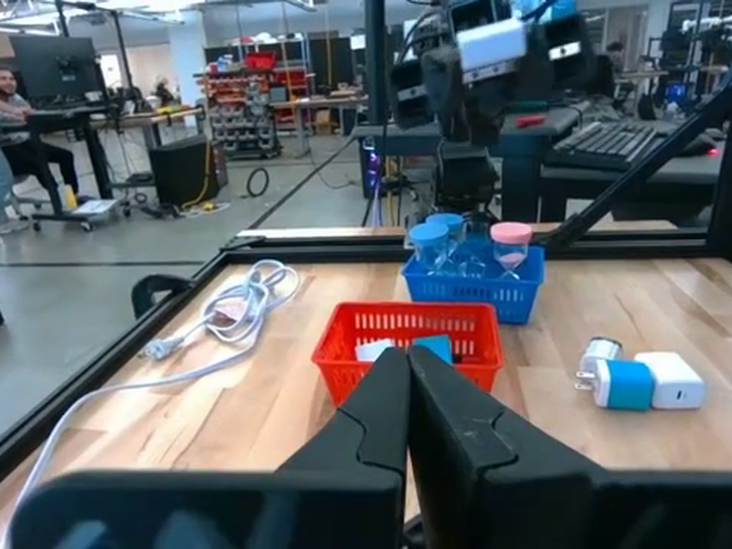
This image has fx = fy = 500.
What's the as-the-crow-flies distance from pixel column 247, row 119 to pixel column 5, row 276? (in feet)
8.6

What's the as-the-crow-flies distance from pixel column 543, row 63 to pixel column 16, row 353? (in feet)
8.5

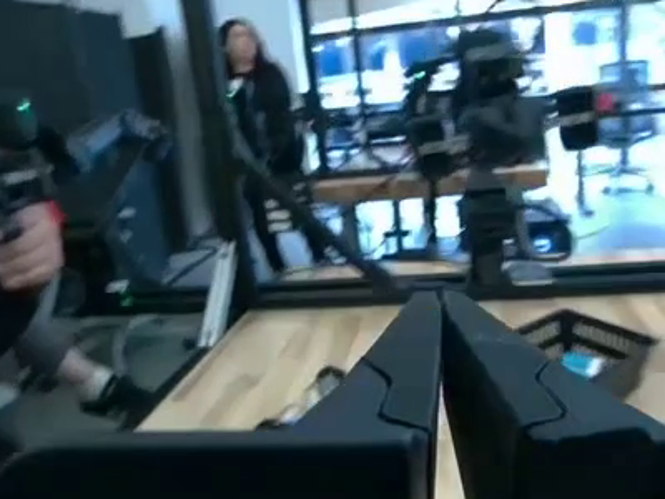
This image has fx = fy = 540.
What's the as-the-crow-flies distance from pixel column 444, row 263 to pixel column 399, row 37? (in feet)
11.3

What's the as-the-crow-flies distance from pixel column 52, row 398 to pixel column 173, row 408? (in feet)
4.4

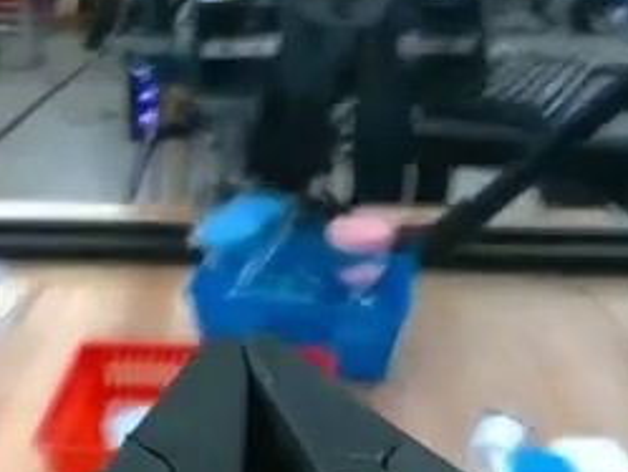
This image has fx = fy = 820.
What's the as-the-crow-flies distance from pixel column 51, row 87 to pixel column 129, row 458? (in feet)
15.9

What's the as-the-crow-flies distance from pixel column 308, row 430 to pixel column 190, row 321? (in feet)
1.9

